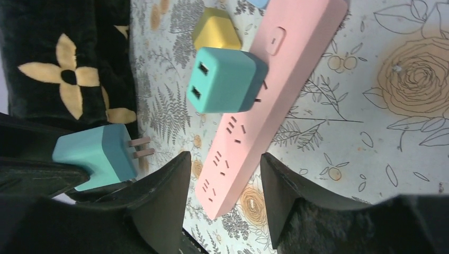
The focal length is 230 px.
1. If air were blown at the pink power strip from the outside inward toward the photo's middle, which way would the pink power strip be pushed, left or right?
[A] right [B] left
[B] left
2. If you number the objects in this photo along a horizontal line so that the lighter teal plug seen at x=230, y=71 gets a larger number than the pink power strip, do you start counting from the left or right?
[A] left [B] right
[B] right
